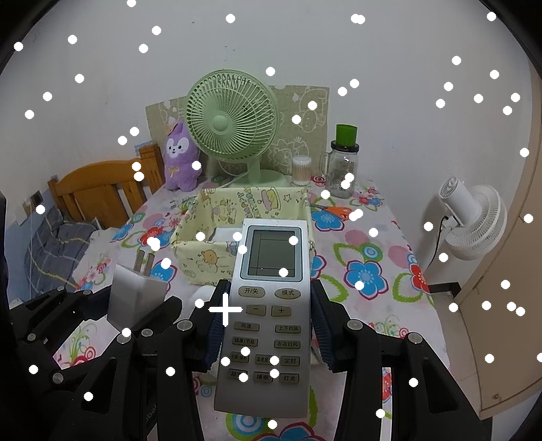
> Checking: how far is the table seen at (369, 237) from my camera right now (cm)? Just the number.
39.8
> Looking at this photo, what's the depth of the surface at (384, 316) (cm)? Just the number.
25.9
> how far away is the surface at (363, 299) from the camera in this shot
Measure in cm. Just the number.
28.9
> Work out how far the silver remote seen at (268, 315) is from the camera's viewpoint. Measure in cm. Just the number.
9.8
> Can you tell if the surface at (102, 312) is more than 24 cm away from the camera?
Nope
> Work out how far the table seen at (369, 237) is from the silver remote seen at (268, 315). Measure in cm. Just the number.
36.6
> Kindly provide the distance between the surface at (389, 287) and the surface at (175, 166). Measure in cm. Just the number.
61.5
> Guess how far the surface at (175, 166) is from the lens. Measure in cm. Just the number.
55.5
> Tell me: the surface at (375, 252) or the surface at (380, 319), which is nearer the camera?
surface at (380, 319)
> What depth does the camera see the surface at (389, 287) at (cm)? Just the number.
29.9
